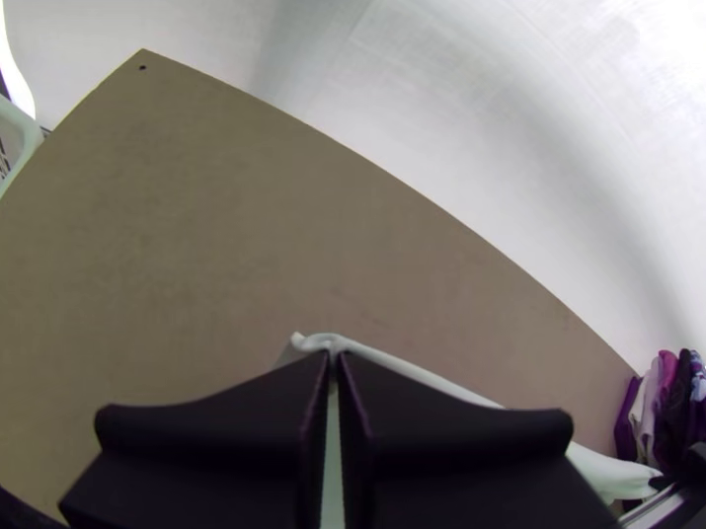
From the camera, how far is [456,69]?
10.79 inches

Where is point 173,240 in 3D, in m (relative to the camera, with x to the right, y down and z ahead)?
(-0.126, -0.018, 0.215)

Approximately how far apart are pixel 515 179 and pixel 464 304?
168 mm

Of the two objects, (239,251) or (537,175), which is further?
(537,175)

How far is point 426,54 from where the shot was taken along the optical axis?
0.887ft

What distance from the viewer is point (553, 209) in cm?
37.9

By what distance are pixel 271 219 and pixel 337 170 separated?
84 millimetres

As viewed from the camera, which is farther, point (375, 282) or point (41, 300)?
point (375, 282)

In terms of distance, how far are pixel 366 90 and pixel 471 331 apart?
26.3cm

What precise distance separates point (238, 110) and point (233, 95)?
0.021 meters

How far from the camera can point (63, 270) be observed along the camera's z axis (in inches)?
6.71

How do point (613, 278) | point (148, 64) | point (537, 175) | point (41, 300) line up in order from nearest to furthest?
1. point (41, 300)
2. point (148, 64)
3. point (537, 175)
4. point (613, 278)

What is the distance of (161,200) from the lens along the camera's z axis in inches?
8.64

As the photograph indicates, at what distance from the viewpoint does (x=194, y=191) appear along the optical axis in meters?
0.233

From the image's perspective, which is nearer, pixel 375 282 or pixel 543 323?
pixel 375 282

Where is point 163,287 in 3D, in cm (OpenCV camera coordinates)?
(-12.7, 1.5, 20.3)

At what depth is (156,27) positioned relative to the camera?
10.58 inches

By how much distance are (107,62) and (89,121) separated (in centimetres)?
21.7

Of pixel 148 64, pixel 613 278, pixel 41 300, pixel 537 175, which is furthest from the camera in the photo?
pixel 613 278

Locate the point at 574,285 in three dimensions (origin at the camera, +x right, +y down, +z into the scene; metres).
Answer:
(0.373, 0.033, 0.485)

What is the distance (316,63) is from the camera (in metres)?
0.302

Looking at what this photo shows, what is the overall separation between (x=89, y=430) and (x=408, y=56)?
39.5 cm

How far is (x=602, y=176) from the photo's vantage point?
0.308 meters
